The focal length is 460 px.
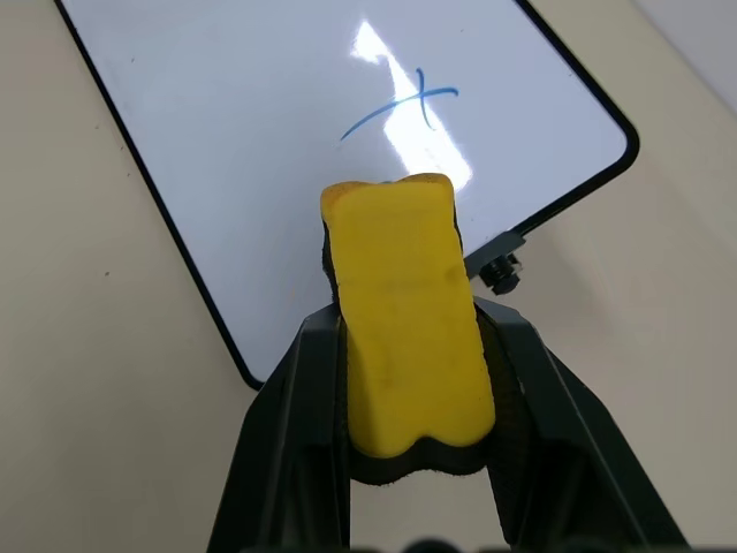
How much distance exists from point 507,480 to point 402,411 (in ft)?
0.062

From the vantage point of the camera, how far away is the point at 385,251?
0.090m

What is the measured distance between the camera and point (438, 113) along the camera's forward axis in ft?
0.638

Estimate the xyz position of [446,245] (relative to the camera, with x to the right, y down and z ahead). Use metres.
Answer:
(0.016, -0.006, 0.089)

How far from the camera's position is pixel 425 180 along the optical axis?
9.9cm

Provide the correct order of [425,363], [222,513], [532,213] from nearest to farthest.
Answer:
[222,513]
[425,363]
[532,213]

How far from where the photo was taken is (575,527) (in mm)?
62

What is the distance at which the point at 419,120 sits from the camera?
7.75 inches

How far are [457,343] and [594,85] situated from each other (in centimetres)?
15.1

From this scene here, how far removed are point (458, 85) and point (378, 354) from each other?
0.153 metres

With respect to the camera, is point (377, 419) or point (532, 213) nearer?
point (377, 419)

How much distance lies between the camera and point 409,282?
8.5 cm

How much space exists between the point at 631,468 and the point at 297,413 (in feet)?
0.150

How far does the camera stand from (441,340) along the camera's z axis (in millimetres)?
79

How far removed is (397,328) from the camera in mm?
81

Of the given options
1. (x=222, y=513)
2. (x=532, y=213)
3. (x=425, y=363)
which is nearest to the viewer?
(x=222, y=513)

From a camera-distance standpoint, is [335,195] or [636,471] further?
[335,195]

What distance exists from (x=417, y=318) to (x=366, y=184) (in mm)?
34

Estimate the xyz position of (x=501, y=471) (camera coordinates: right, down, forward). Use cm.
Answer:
(2.2, 3.1, 7.2)

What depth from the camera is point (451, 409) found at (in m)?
0.075

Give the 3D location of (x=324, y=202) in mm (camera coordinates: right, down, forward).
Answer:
(-8, -16, 100)

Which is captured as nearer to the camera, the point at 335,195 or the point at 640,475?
the point at 640,475
